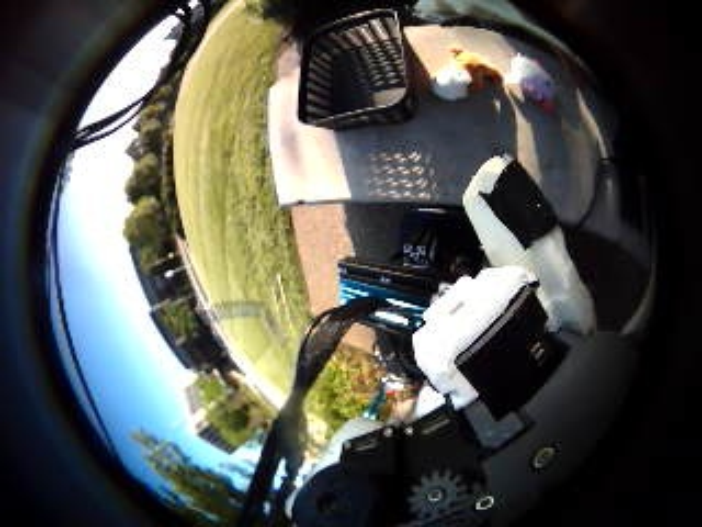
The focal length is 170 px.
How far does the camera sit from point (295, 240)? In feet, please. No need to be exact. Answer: 5 feet.
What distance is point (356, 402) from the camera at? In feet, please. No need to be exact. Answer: 4 feet.
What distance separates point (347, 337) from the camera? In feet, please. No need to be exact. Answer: 6 feet.
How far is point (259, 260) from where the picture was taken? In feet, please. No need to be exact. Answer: 7 feet.
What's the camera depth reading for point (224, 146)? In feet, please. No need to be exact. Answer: 6 feet.
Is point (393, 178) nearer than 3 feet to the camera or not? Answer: Yep.
